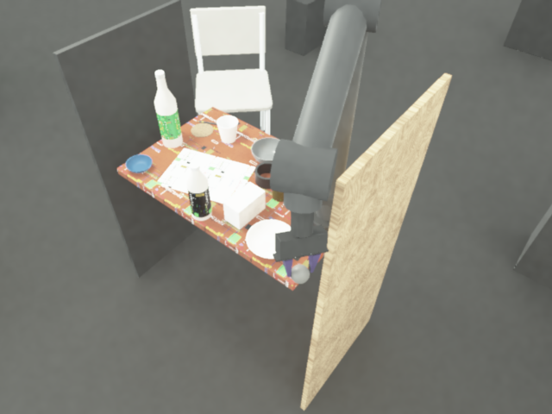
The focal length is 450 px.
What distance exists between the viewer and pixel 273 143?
5.550ft

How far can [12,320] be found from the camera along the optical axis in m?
2.10

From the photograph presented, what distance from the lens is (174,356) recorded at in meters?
1.99

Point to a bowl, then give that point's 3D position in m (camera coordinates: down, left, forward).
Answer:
[264, 149], at (-0.218, 0.045, 1.695)

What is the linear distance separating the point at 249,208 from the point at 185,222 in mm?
1044

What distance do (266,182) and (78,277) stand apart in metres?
1.30

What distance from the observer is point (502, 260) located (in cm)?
238.8

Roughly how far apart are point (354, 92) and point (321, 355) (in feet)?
3.13

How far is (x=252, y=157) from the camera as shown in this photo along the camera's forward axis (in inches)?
66.28

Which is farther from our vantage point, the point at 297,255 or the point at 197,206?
the point at 197,206

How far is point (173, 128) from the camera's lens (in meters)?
1.66

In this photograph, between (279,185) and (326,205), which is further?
(326,205)

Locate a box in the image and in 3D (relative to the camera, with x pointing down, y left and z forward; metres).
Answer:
(244, 205), at (-0.004, 0.099, 1.401)

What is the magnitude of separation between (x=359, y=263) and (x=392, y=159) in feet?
1.26

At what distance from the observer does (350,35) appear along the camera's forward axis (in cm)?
82.7

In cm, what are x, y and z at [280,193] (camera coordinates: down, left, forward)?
(-4.5, -1.5, 149.1)

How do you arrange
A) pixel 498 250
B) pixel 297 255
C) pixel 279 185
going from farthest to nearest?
pixel 498 250
pixel 297 255
pixel 279 185

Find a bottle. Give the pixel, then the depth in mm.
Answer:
(167, 114), 1601 mm

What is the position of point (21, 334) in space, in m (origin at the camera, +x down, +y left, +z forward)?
(0.590, 1.180, 2.053)

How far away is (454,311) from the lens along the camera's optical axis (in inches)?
85.64
